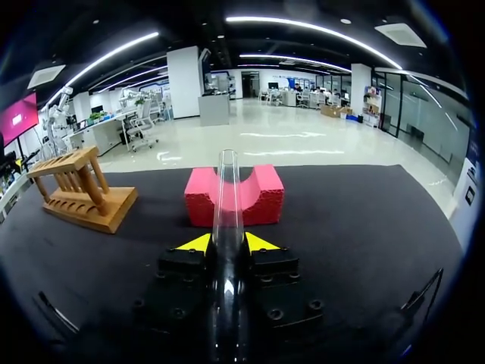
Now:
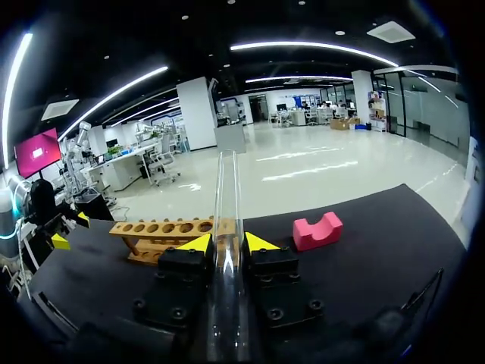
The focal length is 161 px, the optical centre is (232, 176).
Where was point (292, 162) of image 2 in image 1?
[275, 139]
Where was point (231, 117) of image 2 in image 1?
[220, 89]
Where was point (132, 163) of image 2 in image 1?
[112, 129]
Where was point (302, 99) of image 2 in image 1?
[296, 82]
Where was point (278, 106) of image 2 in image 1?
[270, 84]
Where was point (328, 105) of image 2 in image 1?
[322, 91]
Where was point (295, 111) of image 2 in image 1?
[287, 91]
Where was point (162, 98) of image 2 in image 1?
[151, 66]
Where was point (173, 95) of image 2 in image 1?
[162, 63]
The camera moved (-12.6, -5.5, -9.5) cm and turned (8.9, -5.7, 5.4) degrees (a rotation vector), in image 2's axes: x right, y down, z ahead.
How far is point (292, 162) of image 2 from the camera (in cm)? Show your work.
Same point in image 1: (275, 139)
Lens distortion: small
With the camera's turn undone = (275, 139) rotated by (-8.9, 5.7, -5.4) degrees = (289, 159)
Shift in x = 289 - 292 = -3 px, too small to triangulate
Depth by eye ≈ 275.0 cm
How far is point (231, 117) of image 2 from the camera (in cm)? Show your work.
Same point in image 1: (220, 89)
Lens distortion: too large to triangulate
Depth by eye ≈ 515.6 cm
